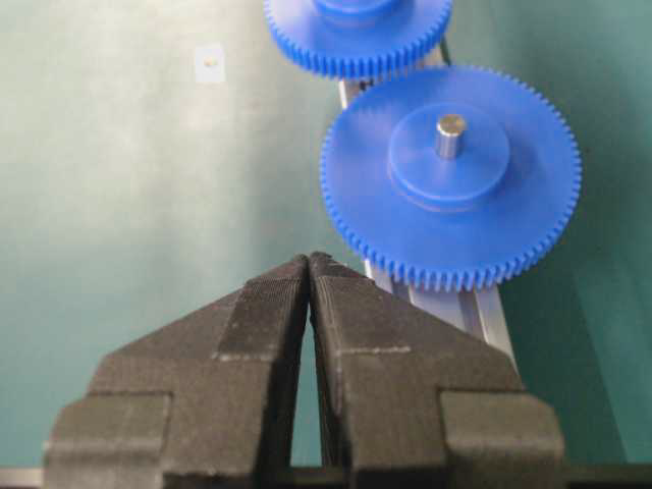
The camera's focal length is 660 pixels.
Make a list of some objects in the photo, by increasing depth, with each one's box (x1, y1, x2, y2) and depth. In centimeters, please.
1. metal shaft: [436, 114, 467, 160], 28.5 cm
2. blue plastic gear: [320, 67, 582, 291], 29.7 cm
3. metal rail: [338, 42, 517, 368], 30.6 cm
4. blue plastic gear: [264, 0, 452, 79], 33.3 cm
5. small white square: [195, 44, 225, 84], 42.6 cm

